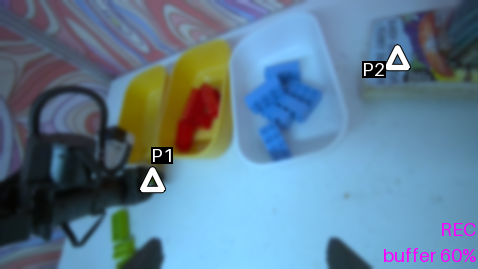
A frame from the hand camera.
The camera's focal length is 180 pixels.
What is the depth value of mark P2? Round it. The distance from the camera to mark P2 comes out to 25 cm.
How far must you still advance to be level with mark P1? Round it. Along the gripper's pointing direction, mark P1 lies ahead of the fingertips by 28 cm.
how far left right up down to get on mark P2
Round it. In its own frame, the gripper should go toward mark P2 by 23 cm right and 8 cm up.
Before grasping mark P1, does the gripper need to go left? yes
